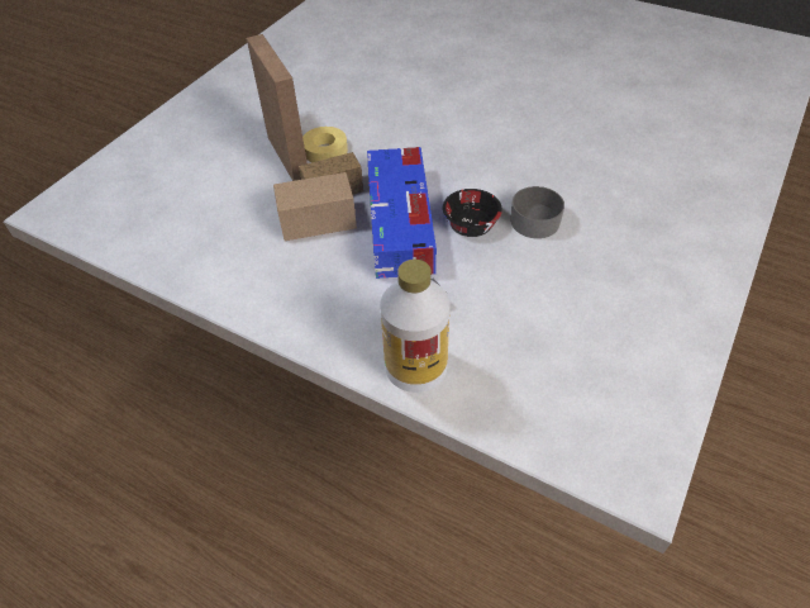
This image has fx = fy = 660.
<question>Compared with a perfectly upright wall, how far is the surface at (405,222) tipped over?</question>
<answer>90 degrees</answer>
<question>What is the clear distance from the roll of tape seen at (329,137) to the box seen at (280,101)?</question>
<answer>1.1 cm</answer>
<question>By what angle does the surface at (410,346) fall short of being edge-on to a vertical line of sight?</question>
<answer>0 degrees</answer>
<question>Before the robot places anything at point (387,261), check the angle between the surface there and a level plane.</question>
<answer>90 degrees</answer>
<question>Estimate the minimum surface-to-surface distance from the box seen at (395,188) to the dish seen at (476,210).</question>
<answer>1.7 cm</answer>
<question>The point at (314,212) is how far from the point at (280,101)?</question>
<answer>14.1 cm</answer>
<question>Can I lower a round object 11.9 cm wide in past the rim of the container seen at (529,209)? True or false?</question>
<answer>False</answer>
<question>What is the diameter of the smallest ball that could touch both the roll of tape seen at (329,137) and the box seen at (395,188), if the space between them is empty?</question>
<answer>5.8 cm</answer>
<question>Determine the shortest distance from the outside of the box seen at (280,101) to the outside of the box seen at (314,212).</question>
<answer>5.6 cm</answer>
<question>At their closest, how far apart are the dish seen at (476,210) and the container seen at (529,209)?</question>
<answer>1.2 cm</answer>
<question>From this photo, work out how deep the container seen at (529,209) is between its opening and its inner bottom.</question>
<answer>2.7 cm</answer>
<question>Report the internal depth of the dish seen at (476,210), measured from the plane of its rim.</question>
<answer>2.2 cm</answer>
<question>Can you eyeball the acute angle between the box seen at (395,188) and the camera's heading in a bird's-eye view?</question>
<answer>3 degrees</answer>
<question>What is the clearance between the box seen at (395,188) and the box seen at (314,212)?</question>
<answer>2.0 cm</answer>
